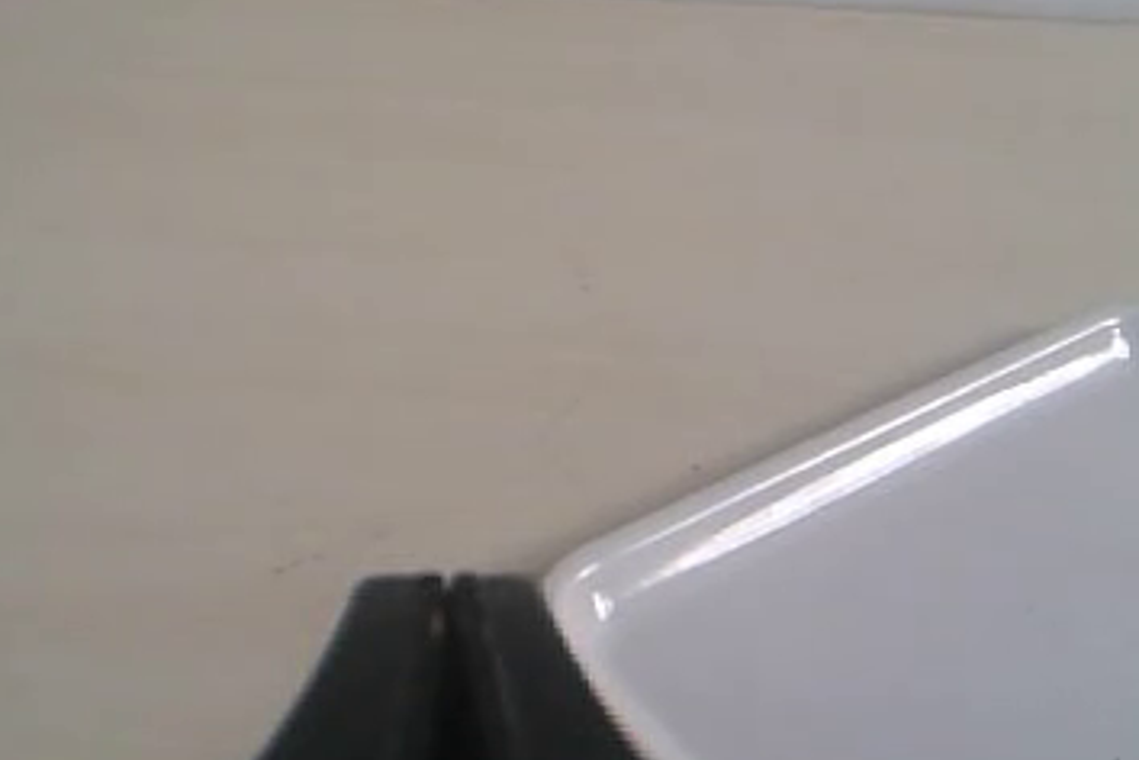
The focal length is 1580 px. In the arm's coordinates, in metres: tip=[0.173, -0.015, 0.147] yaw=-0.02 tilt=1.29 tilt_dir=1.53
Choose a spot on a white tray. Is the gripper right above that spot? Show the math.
White tray: at (1063, 681)
Where the gripper would land: below the image
Error right in the image ≈ 0.155 m
Error up in the image ≈ 0.164 m
Image right, in the arm's axes = (cos(yaw), sin(yaw)) = (cos(-0.02), sin(-0.02)) = (1.000, -0.020)
Image up, in the arm's axes = (-sin(yaw), cos(yaw)) = (0.020, 1.000)
Move = error right × image right + error up × image up = 0.155 × (1.000, -0.020) + 0.164 × (0.020, 1.000) = (0.158, 0.161) m
Target = tip + move = (0.173, -0.015) + (0.158, 0.161) = (0.331, 0.146) m
Distance to move = √(0.158² + 0.161²) = 0.226 m
Lined up (within 0.02 m)? 0.226 ≥ 0.02, so no
